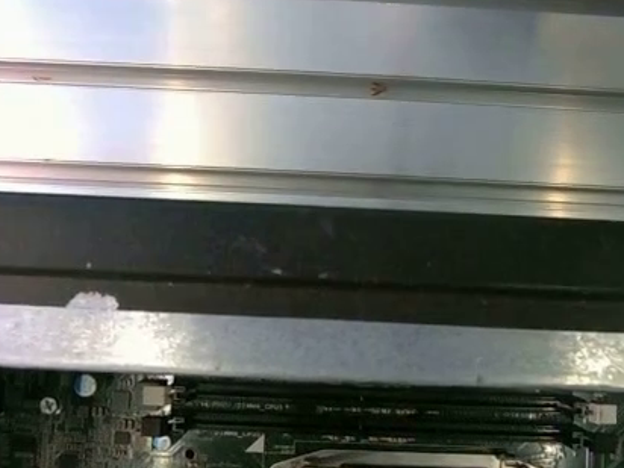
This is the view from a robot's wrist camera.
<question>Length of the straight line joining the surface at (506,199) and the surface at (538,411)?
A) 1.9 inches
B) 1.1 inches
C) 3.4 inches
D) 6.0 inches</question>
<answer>C</answer>
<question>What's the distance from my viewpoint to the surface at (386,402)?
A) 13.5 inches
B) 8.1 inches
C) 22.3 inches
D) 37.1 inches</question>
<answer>B</answer>
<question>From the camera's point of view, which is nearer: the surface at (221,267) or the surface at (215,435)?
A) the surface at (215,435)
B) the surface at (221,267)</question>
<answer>B</answer>
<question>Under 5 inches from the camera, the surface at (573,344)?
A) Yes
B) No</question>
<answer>A</answer>
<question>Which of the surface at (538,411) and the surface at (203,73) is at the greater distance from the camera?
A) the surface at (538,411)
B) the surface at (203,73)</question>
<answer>B</answer>
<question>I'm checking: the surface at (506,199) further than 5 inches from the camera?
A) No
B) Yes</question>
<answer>B</answer>
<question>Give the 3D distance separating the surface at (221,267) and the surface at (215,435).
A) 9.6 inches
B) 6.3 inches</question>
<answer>B</answer>
